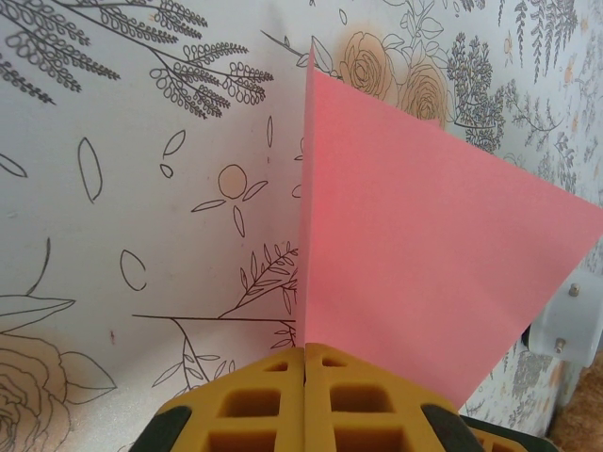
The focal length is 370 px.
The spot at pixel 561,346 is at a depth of 30.4 centimetres.
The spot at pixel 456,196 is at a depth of 14.3 centimetres.
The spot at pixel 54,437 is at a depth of 8.2 centimetres.
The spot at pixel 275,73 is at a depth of 10.4 centimetres.
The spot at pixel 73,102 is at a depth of 7.3 centimetres.
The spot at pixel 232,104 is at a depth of 9.7 centimetres.
